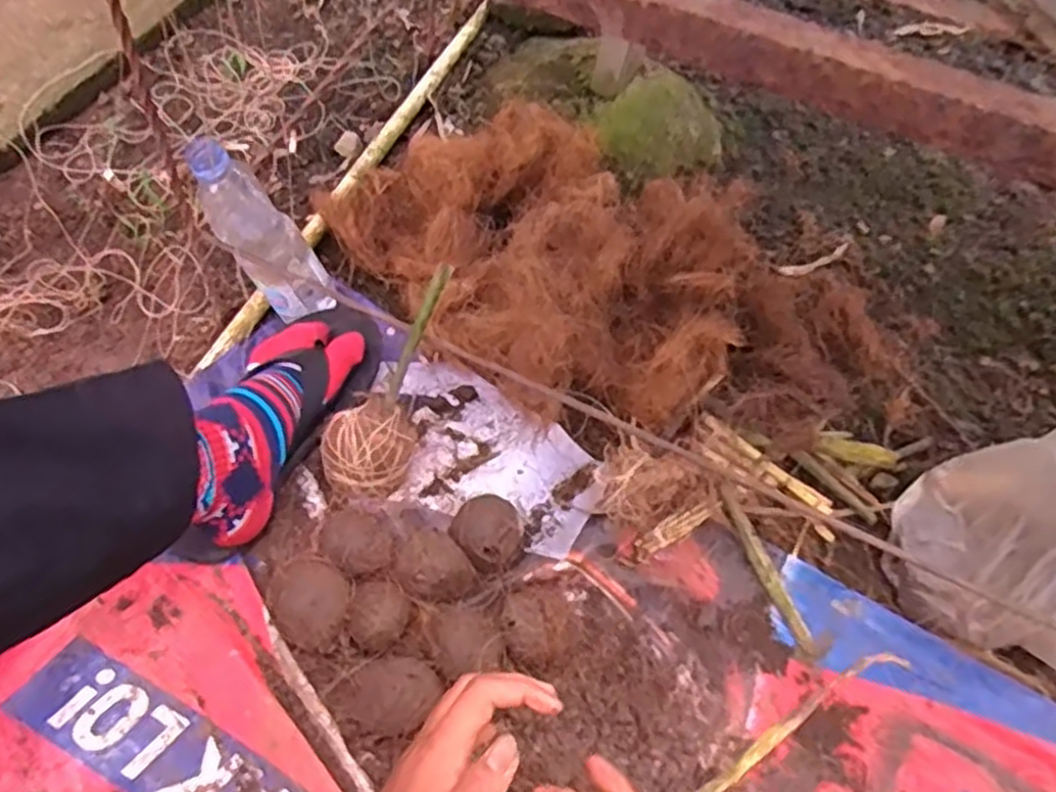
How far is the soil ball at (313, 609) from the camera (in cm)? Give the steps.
Opposite edges: (308, 553), (308, 653)
Physical size ≈ 8.4 cm
Size in the image = 653 − 553 = 100 px
Focal length ≈ 780 px
Depth = focal length × physical size ÷ size in the image = 780 × 8.4 ÷ 100 = 65.5 cm
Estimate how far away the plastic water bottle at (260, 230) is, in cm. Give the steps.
Opposite edges: (187, 145), (319, 311)
Physical size ≈ 20.1 cm
Size in the image = √((319 − 187)² + (311 − 145)²) = 212 px
Depth = focal length × physical size ÷ size in the image = 780 × 20.1 ÷ 212 = 74.0 cm
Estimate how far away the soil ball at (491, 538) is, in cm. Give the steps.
Opposite edges: (466, 500), (516, 562)
Physical size ≈ 7.1 cm
Size in the image = √((516 − 466)² + (562 − 500)²) = 80 px
Depth = focal length × physical size ÷ size in the image = 780 × 7.1 ÷ 80 = 69.2 cm
